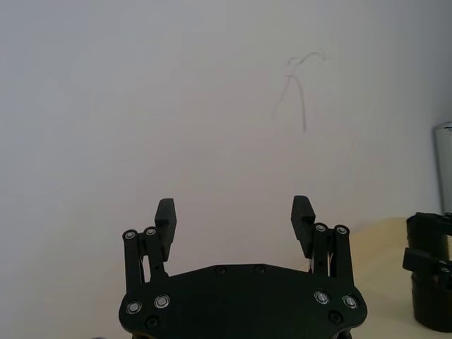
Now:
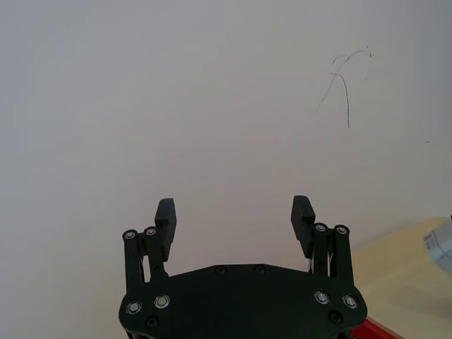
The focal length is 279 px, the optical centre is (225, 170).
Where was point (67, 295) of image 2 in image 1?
out of view
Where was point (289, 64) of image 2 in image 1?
[243, 65]
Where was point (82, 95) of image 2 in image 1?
out of view
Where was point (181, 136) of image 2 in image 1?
[124, 147]
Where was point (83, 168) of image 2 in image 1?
out of view
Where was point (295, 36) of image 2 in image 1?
[248, 35]
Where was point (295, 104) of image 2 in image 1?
[251, 107]
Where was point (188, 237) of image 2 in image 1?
hidden
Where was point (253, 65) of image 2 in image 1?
[203, 65]
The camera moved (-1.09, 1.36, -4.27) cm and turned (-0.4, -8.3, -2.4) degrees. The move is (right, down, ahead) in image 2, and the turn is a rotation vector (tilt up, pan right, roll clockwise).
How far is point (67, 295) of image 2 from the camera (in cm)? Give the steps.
Match in image 1: out of view, so can't triangulate
Estimated depth ≈ 37.1 cm
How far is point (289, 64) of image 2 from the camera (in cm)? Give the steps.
Match in image 1: (243, 65)
Lens distortion: small
Without the rotation = (243, 65) rotated by (0.4, 8.3, 2.4) degrees = (289, 62)
Parallax in y = 62 − 64 = -2 px, too small to triangulate
Estimated depth ≈ 47.9 cm
